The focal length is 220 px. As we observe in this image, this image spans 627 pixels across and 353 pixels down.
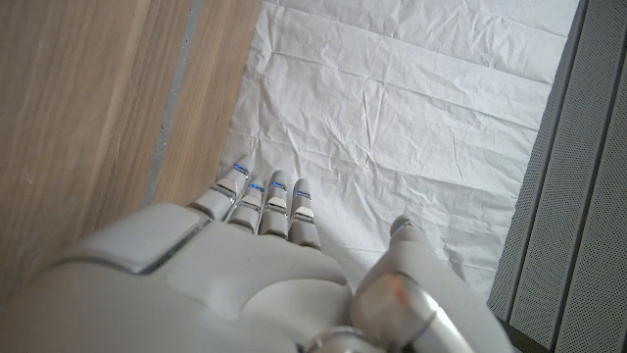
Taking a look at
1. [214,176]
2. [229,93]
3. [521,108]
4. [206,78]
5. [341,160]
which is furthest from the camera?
[521,108]

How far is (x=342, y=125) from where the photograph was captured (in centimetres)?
55.2

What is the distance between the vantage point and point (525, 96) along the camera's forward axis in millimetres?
610

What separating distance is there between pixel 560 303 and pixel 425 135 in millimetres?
1147

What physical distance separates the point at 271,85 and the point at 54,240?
45.7 centimetres

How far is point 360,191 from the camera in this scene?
566 millimetres

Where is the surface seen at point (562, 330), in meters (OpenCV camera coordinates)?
(1.146, 0.623, 0.983)

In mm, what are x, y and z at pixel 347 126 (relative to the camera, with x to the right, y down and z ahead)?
(97, -131, 554)

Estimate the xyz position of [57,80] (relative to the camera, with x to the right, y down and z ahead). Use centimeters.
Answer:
(-16.8, -6.2, 14.5)

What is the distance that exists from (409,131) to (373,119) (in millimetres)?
105

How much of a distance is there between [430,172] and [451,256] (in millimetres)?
241

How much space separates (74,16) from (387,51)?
588mm

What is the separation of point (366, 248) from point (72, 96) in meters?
0.566

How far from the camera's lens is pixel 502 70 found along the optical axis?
0.599 m

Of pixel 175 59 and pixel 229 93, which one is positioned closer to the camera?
pixel 175 59

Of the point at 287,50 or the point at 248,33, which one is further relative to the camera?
the point at 287,50

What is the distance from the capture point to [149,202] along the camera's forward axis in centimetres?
28.3

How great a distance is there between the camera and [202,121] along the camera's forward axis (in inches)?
14.83

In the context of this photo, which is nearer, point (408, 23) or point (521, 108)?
point (408, 23)

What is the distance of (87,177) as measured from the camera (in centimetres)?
18.6

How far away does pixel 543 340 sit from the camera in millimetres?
1041

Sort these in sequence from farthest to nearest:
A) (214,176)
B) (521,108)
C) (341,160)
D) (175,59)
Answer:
(521,108) → (341,160) → (214,176) → (175,59)

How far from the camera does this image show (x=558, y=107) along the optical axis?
120.3cm
